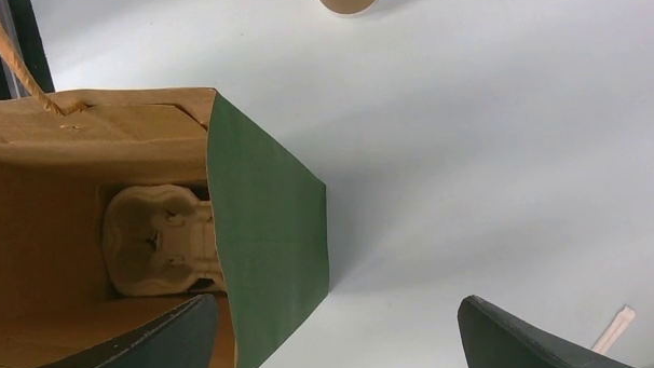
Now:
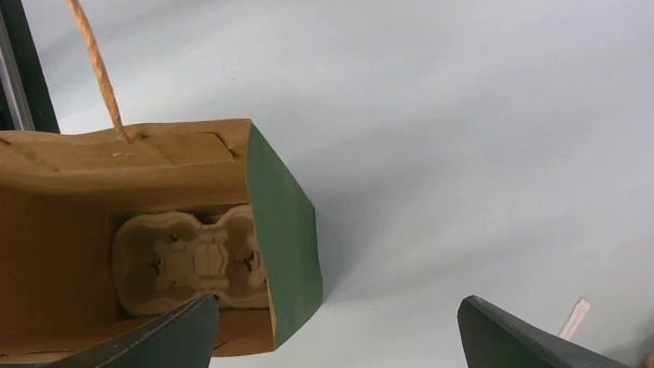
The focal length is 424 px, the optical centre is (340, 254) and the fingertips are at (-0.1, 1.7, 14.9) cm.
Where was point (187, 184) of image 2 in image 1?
[169, 158]
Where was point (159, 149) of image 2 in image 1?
[113, 121]
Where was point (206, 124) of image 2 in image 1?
[162, 93]
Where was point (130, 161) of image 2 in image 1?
[84, 134]
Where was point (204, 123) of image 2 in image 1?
[159, 92]
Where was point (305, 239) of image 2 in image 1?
[308, 226]
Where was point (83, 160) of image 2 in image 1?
[30, 131]
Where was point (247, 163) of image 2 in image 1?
[209, 142]
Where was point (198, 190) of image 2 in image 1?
[186, 164]
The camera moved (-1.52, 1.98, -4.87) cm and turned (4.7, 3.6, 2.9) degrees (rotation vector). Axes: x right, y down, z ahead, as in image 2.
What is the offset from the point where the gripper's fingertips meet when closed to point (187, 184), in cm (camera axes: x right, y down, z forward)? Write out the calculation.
Match in image 1: (169, 158)
Lens distortion: small
Corrected for the turn = (169, 158) rotated by (-4.7, -3.6, -2.9) degrees = (136, 201)
Disparity in x = 136 - 187 = -51 px
Pixels from centre = 136 - 340 = -204 px
Depth = (focal length · move right - pixels from centre · move ahead) / disparity = (424 · (-1.52) - (-204) · (-4.87)) / (-51) = (-644.48 - 993.48) / (-51) = -1637.96 / (-51) = 32.1 cm
Right of the camera = (x - centre x) · depth / focal length = (187 - 340) · 32.1 / 424 = -11.6 cm
Down from the camera = (y - centre y) · depth / focal length = (184 - 254) · 32.1 / 424 = -5.3 cm
From the fingertips = (right, down, depth) - fingertips = (-11.6, -5.3, 32.1) - (-0.1, 1.7, 14.9) = (-11.5, -7.0, 17.2) cm
Between the fingers? no
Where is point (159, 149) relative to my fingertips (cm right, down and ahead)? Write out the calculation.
Match in image 1: (113, 121)
Lens distortion: small
Corrected for the turn = (113, 121) rotated by (-4.7, -3.6, -2.9) degrees = (77, 167)
Disparity in x = 77 - 159 = -82 px
Pixels from centre = 77 - 340 = -263 px
Depth = (focal length · move right - pixels from centre · move ahead) / disparity = (424 · (-1.52) - (-263) · (-4.87)) / (-82) = (-644.48 - 1280.81) / (-82) = -1925.29 / (-82) = 23.5 cm
Right of the camera = (x - centre x) · depth / focal length = (159 - 340) · 23.5 / 424 = -10.0 cm
Down from the camera = (y - centre y) · depth / focal length = (149 - 254) · 23.5 / 424 = -5.8 cm
From the fingertips = (right, down, depth) - fingertips = (-10.0, -5.8, 23.5) - (-0.1, 1.7, 14.9) = (-9.9, -7.5, 8.6) cm
Between the fingers? no
